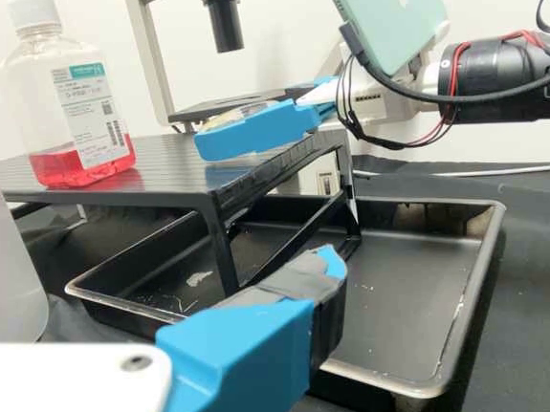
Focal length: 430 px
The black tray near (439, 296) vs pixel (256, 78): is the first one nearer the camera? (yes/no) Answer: Yes.
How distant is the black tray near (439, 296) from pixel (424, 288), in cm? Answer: About 1.9 cm apart.
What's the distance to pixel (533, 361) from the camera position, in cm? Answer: That's 30.5 cm.
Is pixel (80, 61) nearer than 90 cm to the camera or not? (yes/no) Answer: Yes.
